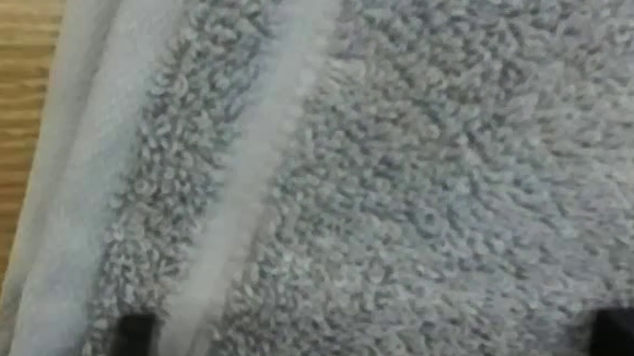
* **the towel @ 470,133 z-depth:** 6.4 in
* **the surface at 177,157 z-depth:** 6.2 in
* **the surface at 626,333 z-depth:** 5.9 in
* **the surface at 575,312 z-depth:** 6.7 in
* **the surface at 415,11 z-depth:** 6.3 in
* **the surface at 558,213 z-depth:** 6.6 in
